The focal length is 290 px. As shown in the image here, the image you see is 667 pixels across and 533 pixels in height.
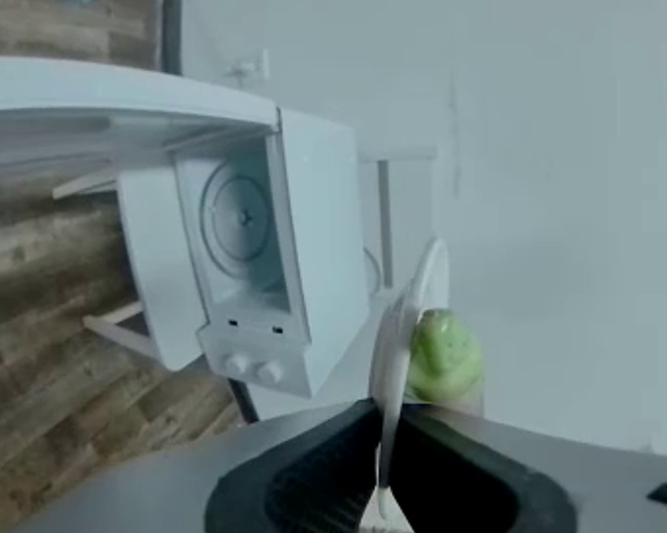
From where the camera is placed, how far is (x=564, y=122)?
470 mm

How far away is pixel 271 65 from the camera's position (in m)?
0.687

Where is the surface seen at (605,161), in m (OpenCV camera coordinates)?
(0.574, -0.228, 0.455)

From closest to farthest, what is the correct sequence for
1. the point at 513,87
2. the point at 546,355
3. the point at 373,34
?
the point at 513,87 → the point at 373,34 → the point at 546,355

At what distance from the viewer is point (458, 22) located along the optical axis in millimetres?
489

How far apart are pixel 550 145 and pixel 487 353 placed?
540 mm

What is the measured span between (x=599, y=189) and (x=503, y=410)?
0.668 meters

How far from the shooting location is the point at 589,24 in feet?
1.215

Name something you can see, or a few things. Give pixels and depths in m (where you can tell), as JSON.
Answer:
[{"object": "turntable", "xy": [234, 218], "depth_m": 0.584}, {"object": "plate", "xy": [391, 349]}]

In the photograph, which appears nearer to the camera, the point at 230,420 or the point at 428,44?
the point at 428,44

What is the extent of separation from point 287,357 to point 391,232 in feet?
1.221

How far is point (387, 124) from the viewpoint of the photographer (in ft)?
2.050

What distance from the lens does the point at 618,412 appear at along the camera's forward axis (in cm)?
59.4

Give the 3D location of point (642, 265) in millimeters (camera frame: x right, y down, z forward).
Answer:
(718, 2, 475)

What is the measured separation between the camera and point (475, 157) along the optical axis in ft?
1.878

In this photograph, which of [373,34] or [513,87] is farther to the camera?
[373,34]

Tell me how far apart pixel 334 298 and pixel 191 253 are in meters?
0.281

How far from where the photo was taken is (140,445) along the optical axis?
0.802 meters
